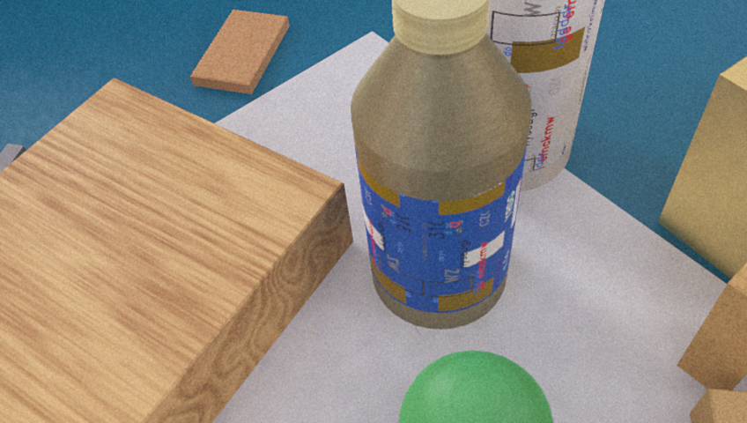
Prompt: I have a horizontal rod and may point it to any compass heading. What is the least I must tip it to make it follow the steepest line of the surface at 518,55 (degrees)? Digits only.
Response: 90

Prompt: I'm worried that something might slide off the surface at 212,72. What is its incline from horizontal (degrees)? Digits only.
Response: 0

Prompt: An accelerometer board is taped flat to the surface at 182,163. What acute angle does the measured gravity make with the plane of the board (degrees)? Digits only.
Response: 90

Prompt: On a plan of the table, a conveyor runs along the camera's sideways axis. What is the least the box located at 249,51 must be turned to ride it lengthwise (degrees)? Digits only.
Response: 74

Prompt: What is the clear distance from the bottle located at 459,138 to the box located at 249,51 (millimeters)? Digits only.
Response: 134

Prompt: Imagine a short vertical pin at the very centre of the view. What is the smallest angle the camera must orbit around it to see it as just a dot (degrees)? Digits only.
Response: 38

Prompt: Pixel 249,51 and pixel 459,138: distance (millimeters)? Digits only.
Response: 242

